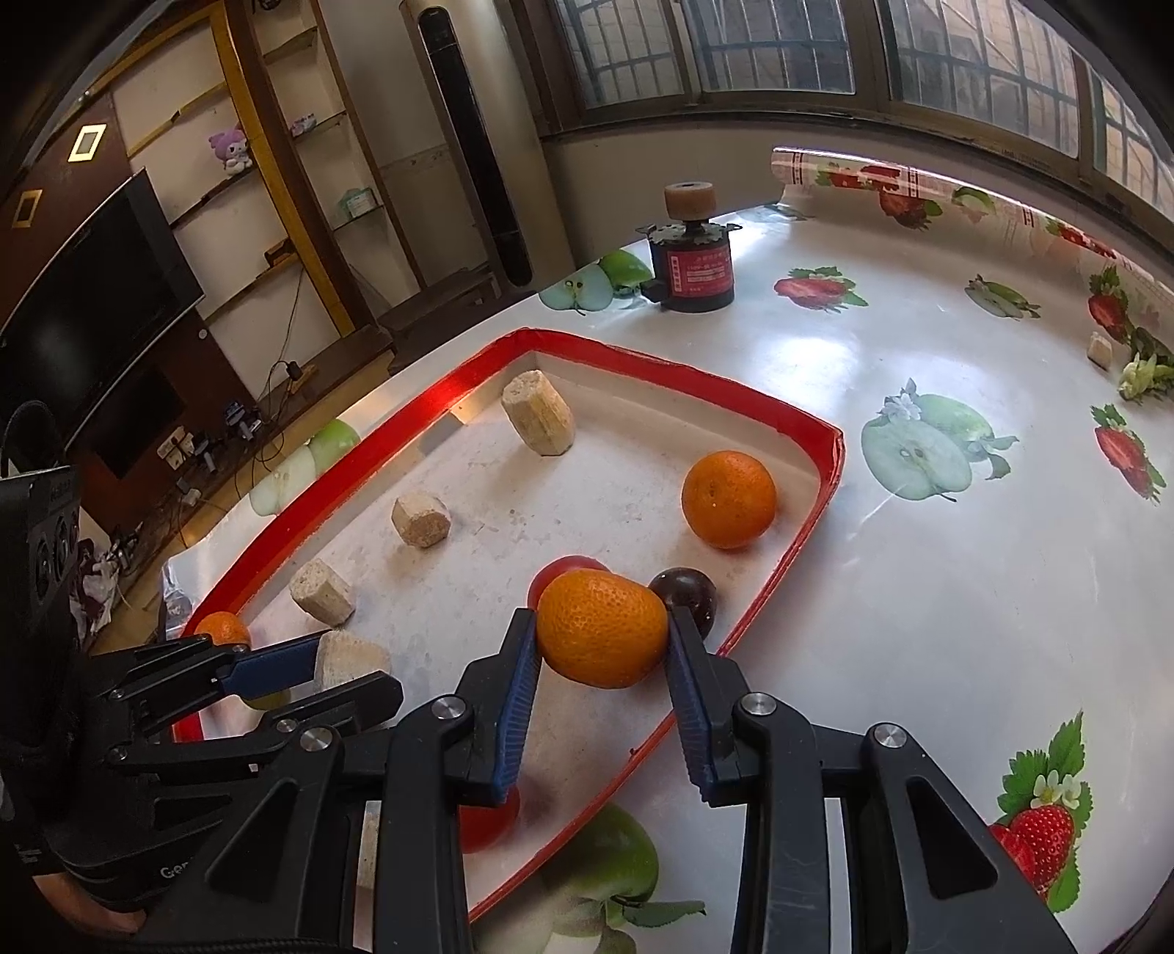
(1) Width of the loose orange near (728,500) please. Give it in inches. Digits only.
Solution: 1.4
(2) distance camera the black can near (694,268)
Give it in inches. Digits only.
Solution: 10.7
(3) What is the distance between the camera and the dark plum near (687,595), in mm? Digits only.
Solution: 136
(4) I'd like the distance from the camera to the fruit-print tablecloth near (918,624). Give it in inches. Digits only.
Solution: 5.1
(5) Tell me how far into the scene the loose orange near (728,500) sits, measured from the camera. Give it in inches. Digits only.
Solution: 5.9
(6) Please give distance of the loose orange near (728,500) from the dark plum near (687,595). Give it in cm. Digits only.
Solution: 3.7
